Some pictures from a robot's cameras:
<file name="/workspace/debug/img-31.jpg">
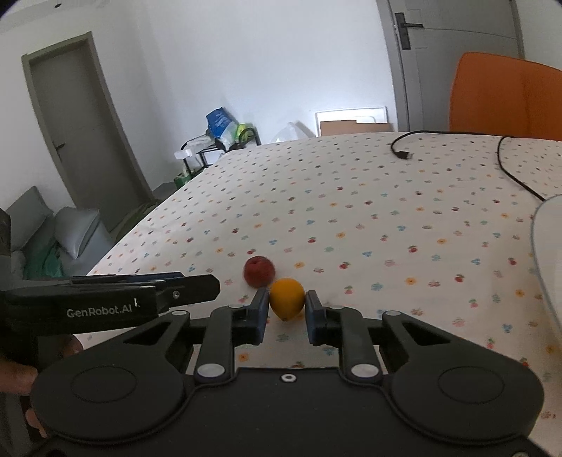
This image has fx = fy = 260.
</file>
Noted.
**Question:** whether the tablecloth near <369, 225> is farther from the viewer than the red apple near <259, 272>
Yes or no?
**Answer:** yes

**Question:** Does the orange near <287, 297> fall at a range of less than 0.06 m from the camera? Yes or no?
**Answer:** no

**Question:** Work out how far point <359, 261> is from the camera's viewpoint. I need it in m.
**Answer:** roughly 0.199 m

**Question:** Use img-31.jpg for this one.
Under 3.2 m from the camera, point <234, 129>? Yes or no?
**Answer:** yes

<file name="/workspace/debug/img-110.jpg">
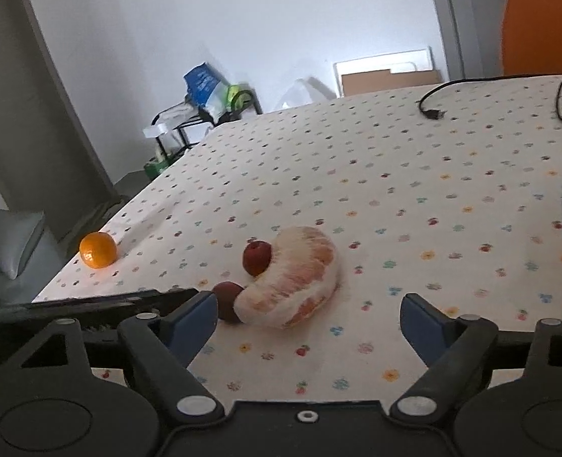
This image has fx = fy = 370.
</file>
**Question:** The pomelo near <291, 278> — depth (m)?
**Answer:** roughly 0.210 m

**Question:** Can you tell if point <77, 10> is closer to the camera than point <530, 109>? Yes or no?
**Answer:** no

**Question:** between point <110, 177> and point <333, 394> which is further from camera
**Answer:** point <110, 177>

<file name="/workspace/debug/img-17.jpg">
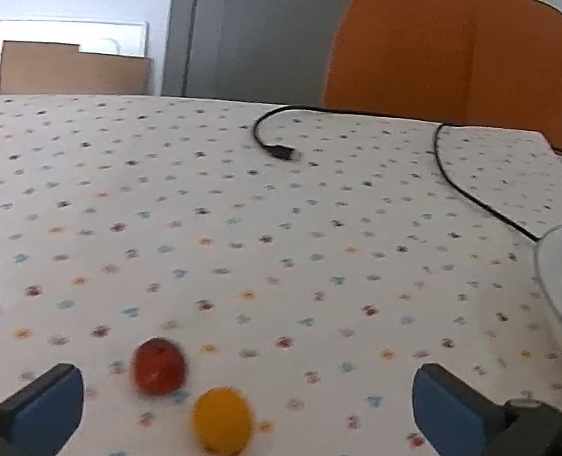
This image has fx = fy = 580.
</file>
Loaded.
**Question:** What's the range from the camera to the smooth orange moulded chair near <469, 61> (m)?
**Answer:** roughly 0.790 m

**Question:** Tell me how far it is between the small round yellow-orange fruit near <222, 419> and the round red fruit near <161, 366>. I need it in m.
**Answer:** roughly 0.037 m

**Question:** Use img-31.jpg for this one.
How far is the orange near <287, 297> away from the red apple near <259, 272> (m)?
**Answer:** roughly 0.067 m

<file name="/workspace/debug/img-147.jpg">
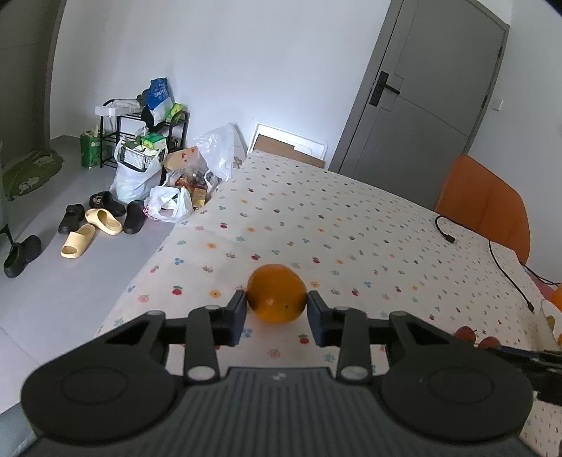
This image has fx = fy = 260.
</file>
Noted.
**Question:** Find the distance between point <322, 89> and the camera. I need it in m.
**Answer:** roughly 1.404 m

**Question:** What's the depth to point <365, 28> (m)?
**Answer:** roughly 1.148 m

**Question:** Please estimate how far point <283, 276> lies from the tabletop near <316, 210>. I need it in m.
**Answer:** roughly 0.192 m

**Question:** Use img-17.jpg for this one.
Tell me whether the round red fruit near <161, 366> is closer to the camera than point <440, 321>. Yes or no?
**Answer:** yes

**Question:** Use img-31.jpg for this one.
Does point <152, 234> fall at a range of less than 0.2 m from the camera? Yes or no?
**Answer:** no

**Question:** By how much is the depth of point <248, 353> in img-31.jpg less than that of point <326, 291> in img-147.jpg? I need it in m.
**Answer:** 0.051 m

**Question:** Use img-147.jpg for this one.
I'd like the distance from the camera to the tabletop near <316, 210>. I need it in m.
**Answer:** roughly 0.323 m

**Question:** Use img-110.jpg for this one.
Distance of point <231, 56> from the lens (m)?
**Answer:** roughly 1.837 m

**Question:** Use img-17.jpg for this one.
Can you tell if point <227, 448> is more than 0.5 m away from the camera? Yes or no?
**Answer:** no

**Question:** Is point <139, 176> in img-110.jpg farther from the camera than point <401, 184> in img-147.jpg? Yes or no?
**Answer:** yes

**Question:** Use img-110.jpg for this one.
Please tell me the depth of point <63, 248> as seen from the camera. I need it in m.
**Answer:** roughly 2.294 m

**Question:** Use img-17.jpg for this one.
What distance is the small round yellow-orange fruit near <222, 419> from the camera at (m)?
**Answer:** roughly 0.211 m

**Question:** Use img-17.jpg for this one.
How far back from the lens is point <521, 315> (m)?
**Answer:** roughly 0.334 m

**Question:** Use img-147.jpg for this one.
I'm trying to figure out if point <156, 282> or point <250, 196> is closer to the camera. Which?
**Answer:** point <156, 282>

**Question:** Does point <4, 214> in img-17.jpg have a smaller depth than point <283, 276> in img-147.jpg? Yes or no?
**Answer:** no

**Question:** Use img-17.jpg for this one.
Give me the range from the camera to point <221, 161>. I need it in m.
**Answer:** roughly 0.436 m

